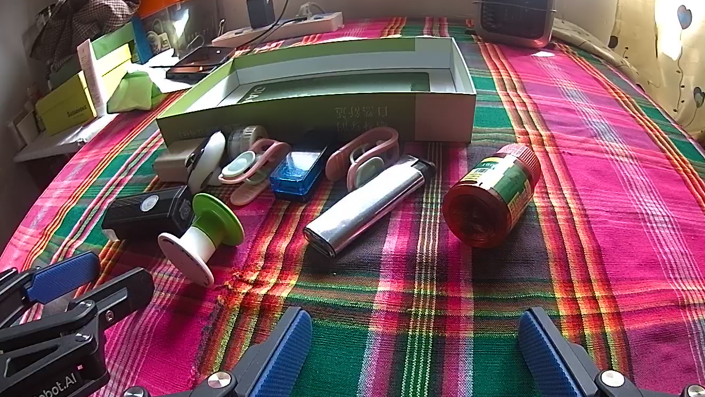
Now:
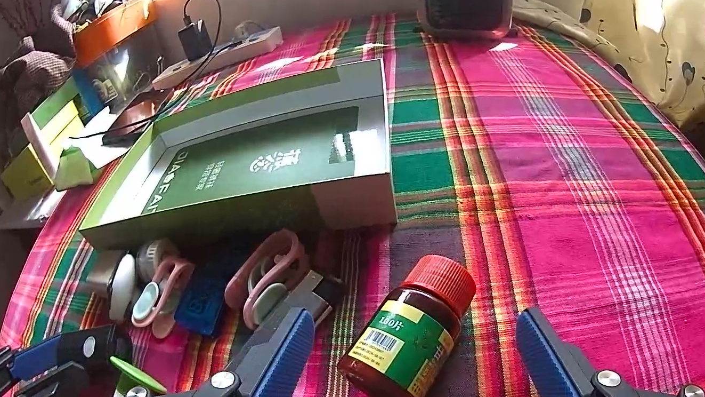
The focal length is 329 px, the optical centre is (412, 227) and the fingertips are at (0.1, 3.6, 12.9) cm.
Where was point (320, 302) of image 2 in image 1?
[416, 173]
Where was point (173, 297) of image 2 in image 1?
[264, 168]
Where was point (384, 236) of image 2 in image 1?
[461, 147]
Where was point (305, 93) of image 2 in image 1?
[381, 55]
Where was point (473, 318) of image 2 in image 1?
[535, 202]
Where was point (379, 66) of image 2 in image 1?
[451, 42]
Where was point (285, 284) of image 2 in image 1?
[384, 161]
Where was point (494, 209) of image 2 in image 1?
[543, 145]
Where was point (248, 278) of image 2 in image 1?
[350, 154]
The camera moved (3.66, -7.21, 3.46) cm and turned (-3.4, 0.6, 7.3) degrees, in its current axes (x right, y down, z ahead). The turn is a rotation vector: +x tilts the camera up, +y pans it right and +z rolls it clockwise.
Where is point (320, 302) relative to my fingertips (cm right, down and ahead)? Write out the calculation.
Same point in image 1: (416, 173)
Lens distortion: small
Corrected for the turn = (416, 173) rotated by (3.4, -0.6, -7.3) degrees = (404, 153)
Shift in y = 153 - 302 = -149 px
Pixels from centre = 153 - 227 = -74 px
Depth = (focal length · move down - pixels from centre · move ahead) / shift = (329 · (-7.21) - (-74) · 3.46) / (-149) = (-2372.09 - (-256.04)) / (-149) = -2116.05 / (-149) = 14.2 cm
Right of the camera ≈ -4.1 cm
Down from the camera ≈ 3.4 cm
Offset = (right, down, depth) - fingertips = (-4.1, 3.4, 14.2) - (0.1, 3.6, 12.9) = (-4.2, -0.2, 1.3) cm
Would the fingertips close on that exact spot? maybe
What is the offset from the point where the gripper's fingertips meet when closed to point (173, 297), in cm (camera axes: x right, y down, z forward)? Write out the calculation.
Same point in image 1: (264, 168)
Lens distortion: too large to triangulate
Depth by eye ≈ 14.1 cm
Right of the camera ≈ -13.0 cm
Down from the camera ≈ 3.8 cm
Offset = (right, down, depth) - fingertips = (-13.0, 3.8, 14.1) - (0.1, 3.6, 12.9) = (-13.1, 0.2, 1.2) cm
Would the fingertips close on that exact spot? no
